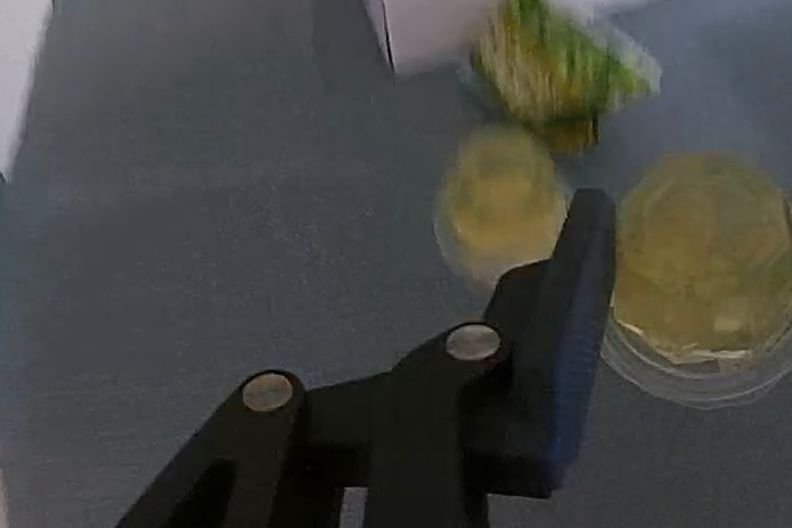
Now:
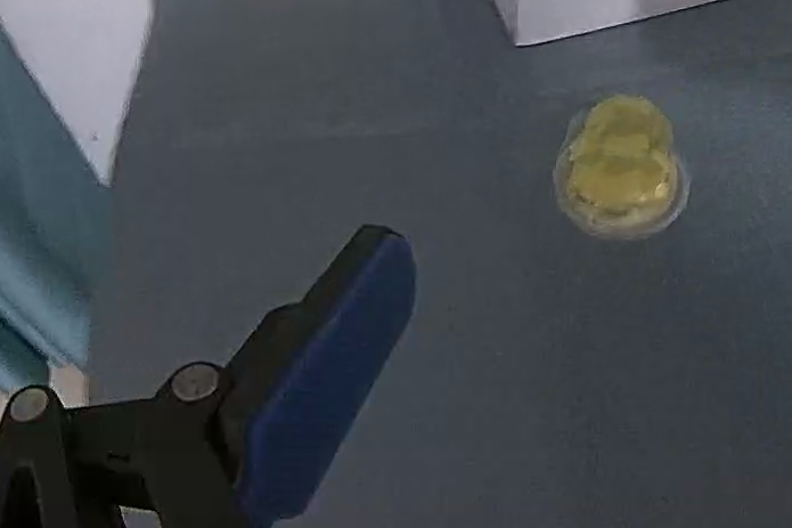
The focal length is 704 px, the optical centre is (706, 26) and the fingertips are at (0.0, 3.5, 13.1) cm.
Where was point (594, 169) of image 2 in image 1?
[472, 207]
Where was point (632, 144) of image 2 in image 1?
[510, 179]
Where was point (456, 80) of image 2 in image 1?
[329, 116]
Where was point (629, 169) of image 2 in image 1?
[508, 206]
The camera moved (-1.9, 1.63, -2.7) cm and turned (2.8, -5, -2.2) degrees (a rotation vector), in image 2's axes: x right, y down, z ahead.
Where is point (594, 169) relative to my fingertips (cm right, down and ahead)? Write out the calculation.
Match in image 1: (472, 207)
Lens distortion: too large to triangulate
Estimated depth ≈ 23.0 cm
Right of the camera ≈ -3.8 cm
Down from the camera ≈ 4.8 cm
Offset = (right, down, depth) - fingertips = (-3.8, 4.8, 23.0) - (0.0, 3.5, 13.1) = (-3.8, 1.3, 9.9) cm
Between the fingers? no
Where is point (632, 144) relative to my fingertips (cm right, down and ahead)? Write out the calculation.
Match in image 1: (510, 179)
Lens distortion: too large to triangulate
Estimated depth ≈ 24.2 cm
Right of the camera = (x - centre x) · depth / focal length = (632 - 706) · 24.2 / 704 = -2.5 cm
Down from the camera = (y - centre y) · depth / focal length = (144 - 26) · 24.2 / 704 = 4.1 cm
Offset = (right, down, depth) - fingertips = (-2.5, 4.1, 24.2) - (0.0, 3.5, 13.1) = (-2.5, 0.6, 11.1) cm
Between the fingers? no
